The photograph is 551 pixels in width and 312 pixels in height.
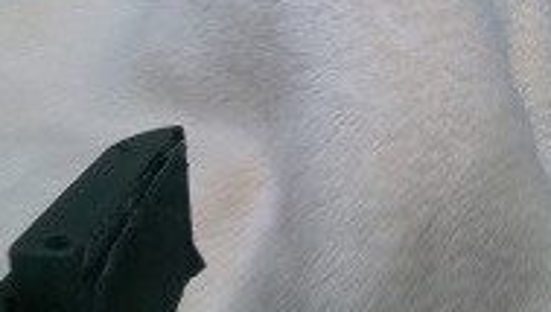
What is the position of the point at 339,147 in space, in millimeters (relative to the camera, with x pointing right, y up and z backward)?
(14, 2, -139)

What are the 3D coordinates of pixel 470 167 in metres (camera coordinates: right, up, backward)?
(0.042, -0.002, -0.131)

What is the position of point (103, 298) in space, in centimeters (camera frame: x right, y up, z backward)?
(-1.9, -1.6, -7.3)

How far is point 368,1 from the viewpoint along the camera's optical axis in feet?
0.471

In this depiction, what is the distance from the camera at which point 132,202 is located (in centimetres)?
8.3

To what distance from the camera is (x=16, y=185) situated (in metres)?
0.228

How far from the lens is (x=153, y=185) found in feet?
0.289

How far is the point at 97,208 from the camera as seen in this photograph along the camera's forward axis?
0.078 m

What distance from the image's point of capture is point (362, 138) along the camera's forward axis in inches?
5.40

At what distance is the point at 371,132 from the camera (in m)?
0.137

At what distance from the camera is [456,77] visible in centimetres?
13.4

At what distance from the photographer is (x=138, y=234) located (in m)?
0.082

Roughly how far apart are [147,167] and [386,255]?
61 millimetres
